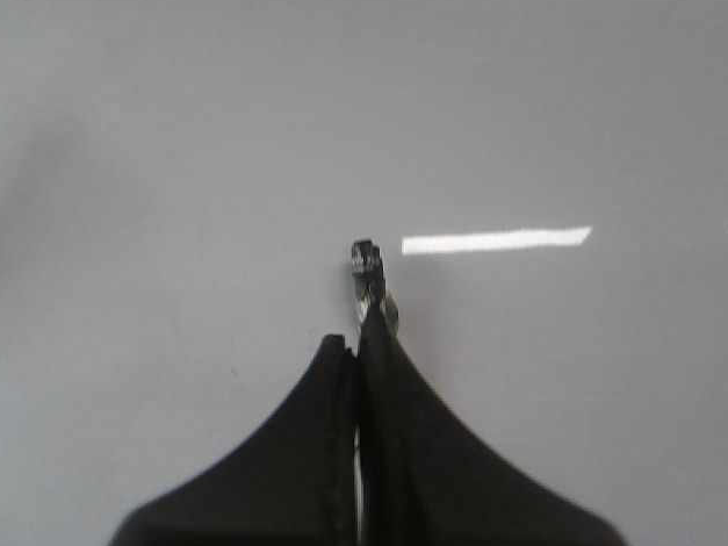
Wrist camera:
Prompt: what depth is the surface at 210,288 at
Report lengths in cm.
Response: 39.8 centimetres.

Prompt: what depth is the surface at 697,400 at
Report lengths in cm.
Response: 40.4 centimetres.

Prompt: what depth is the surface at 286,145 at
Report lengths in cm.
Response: 39.8 centimetres.

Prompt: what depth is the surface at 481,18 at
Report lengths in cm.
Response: 40.4 centimetres.

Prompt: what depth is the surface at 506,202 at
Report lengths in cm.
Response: 40.3 centimetres.

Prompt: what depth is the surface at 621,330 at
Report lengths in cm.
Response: 40.5 centimetres.

